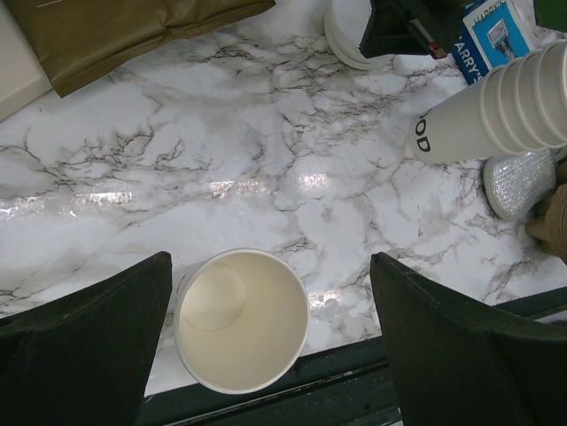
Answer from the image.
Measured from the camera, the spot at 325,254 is 36.7 cm away.
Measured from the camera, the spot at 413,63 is 43.6 cm away.
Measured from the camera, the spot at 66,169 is 27.8 cm away.
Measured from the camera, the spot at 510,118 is 29.8 cm away.
